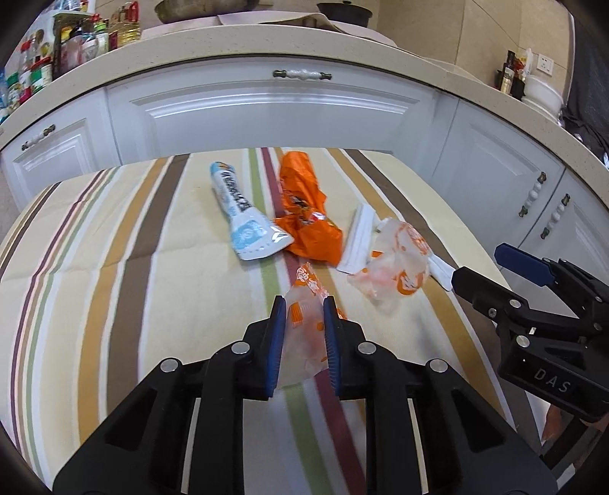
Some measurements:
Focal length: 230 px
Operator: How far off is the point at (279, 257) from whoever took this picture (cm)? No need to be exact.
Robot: 19 centimeters
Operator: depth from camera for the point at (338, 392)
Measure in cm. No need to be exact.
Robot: 7 centimeters
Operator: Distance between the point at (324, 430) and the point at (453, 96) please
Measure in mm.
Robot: 729 millimeters
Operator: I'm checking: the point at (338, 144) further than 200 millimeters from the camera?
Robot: Yes
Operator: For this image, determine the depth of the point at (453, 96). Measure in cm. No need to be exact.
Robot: 45 centimeters
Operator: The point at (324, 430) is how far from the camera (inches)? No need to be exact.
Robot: 4 inches
